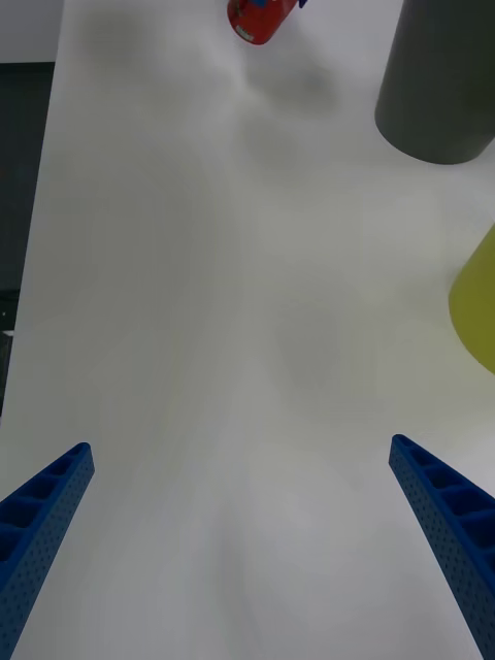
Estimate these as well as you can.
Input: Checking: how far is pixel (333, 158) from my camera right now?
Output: 19.9 inches.
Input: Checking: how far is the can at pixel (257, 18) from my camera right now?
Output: 17.6 inches.
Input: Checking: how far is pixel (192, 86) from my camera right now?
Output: 21.1 inches.
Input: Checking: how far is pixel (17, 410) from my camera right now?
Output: 12.7 inches.
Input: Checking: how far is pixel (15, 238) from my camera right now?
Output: 54.5 inches.
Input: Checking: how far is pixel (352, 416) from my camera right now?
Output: 14.1 inches.
